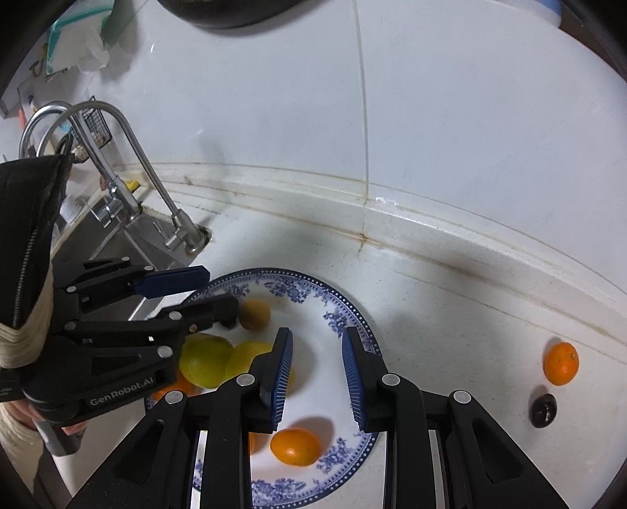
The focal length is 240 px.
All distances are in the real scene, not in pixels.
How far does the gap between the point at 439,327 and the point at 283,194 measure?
0.217 m

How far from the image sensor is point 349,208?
9.34 inches

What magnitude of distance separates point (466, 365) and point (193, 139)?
42.2cm

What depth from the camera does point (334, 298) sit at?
206 mm

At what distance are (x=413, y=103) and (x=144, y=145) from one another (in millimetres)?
497

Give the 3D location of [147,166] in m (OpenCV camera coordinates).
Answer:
(-0.193, -0.117, 0.207)

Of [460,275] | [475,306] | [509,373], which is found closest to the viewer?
[509,373]

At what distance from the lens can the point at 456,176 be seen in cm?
16.2

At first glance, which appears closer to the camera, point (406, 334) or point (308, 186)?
point (406, 334)

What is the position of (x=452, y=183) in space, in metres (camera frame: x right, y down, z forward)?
(0.113, -0.071, 0.170)

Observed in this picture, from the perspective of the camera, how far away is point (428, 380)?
16.4 centimetres

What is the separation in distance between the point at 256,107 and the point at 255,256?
0.538ft

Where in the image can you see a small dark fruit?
[543, 409]

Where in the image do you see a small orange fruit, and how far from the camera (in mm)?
[294, 446], 126 mm

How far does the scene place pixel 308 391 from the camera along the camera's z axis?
0.170m

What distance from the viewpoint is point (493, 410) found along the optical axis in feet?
0.437

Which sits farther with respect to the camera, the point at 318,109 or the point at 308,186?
the point at 308,186

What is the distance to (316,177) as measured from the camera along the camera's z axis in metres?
0.243

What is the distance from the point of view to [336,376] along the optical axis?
6.78 inches

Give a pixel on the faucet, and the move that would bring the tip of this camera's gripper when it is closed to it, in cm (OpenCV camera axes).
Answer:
[145, 162], offset (-19.4, -15.7, 7.4)

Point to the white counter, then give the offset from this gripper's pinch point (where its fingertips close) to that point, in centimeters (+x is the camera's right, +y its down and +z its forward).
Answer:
[450, 333], offset (11.6, 2.0, 5.3)
